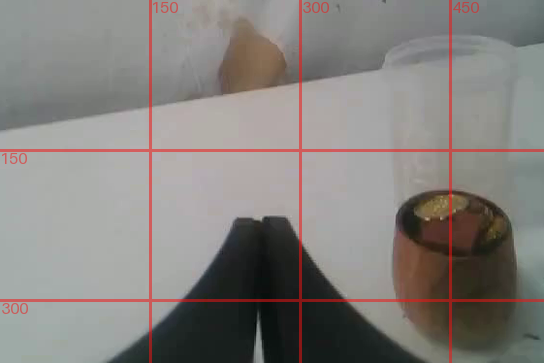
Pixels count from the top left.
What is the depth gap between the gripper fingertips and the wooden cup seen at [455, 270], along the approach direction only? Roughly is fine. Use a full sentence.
The forward distance from the fingertips along the approach axis to the wooden cup seen at [455, 270] is 13cm.
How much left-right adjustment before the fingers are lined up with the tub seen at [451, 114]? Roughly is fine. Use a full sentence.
Measured sideways from the fingers, the position of the tub seen at [451, 114] is 14cm right.
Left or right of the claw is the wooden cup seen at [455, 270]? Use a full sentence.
With respect to the fingers, the wooden cup seen at [455, 270] is located on the right.
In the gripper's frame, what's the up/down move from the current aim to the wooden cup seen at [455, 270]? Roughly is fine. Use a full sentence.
Seen from the wrist camera, the wooden cup seen at [455, 270] sits off the gripper axis vertically, at 11cm down.
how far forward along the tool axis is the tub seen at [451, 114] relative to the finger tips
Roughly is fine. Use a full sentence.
The tub seen at [451, 114] lies ahead of the gripper tips, along the gripper axis, by 23cm.
